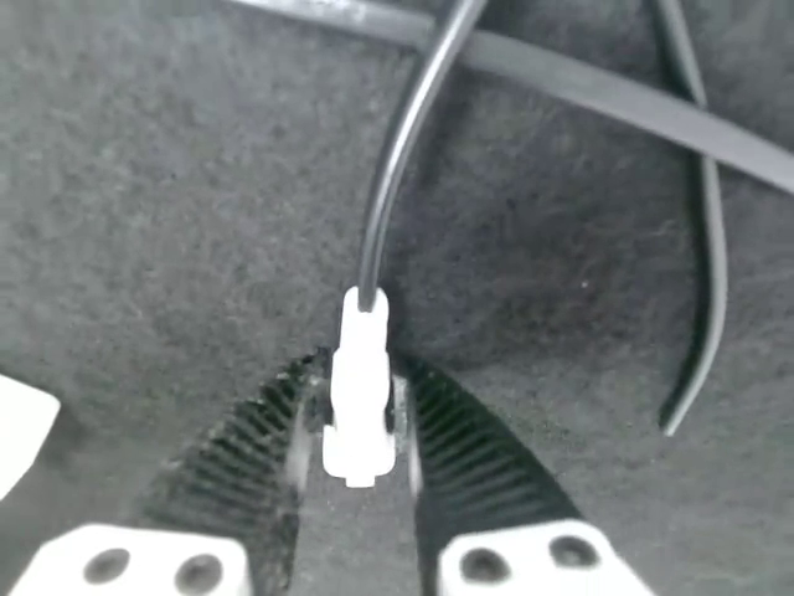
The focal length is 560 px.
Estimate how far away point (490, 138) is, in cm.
8.9
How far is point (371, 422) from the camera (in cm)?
11.4
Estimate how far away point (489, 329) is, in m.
0.117
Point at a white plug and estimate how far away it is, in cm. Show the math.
Position in the image: (360, 443)
Edges: (330, 387), (390, 387)
Apparent size = 390 − 330 = 60 px
Real size ≈ 1.2 cm
Distance = focal length × real size ÷ apparent size = 560 × 1.2 ÷ 60 = 11.2 cm
